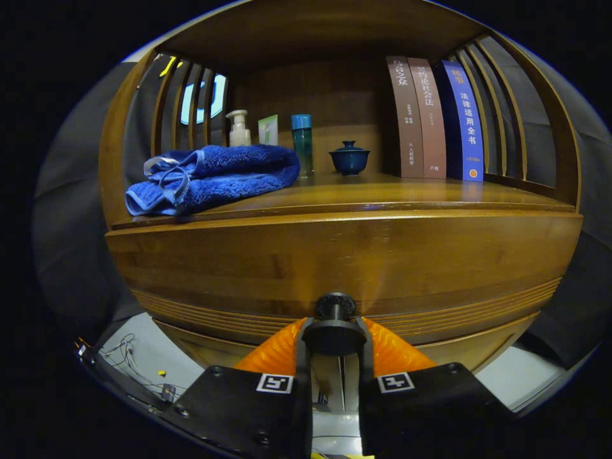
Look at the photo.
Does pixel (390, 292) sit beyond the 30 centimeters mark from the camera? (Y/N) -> N.
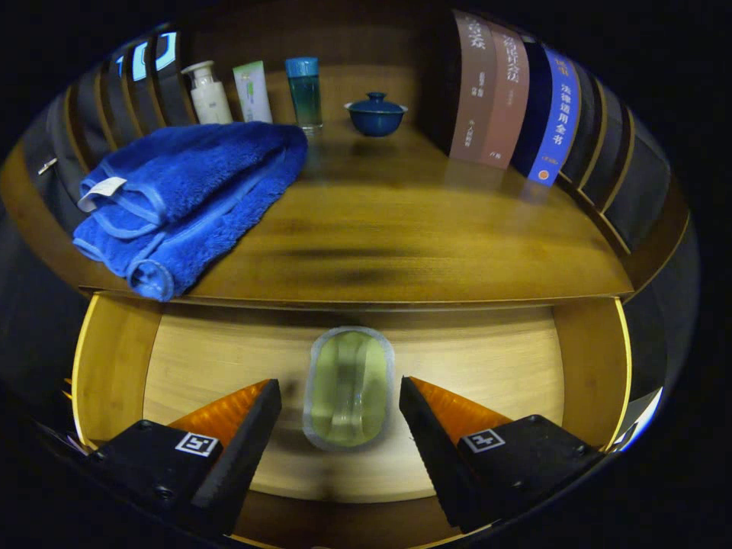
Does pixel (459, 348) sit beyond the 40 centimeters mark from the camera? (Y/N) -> N.
